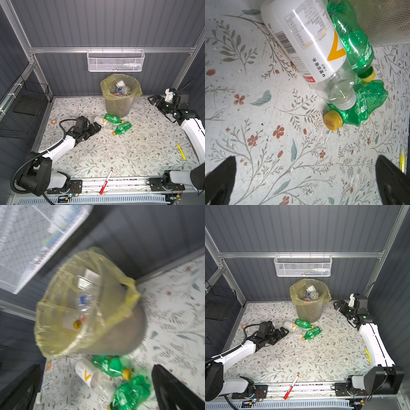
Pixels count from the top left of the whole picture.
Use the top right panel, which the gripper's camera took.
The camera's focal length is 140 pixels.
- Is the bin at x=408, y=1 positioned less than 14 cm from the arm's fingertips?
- no
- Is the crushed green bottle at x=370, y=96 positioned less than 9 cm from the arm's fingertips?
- no
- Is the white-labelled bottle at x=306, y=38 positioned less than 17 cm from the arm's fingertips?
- yes
